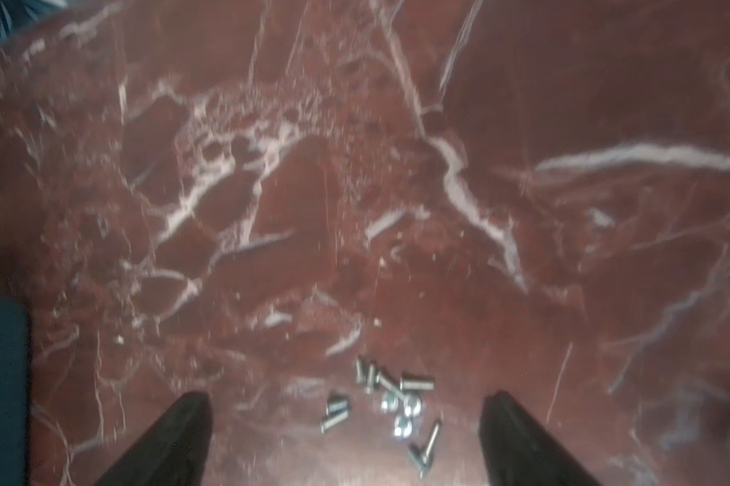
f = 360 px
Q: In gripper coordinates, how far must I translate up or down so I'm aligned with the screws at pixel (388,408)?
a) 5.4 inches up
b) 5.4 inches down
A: b
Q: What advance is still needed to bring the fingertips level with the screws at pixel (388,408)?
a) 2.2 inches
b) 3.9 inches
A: b
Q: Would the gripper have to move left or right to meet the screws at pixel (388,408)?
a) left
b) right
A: b
